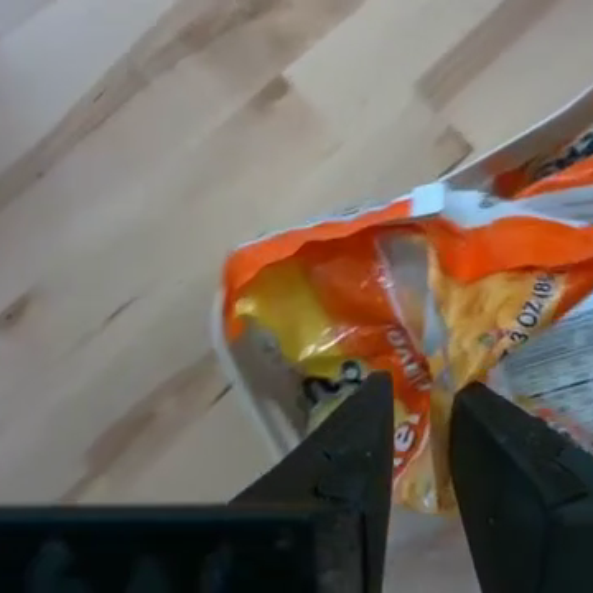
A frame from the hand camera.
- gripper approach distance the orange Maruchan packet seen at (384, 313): 0.6 in
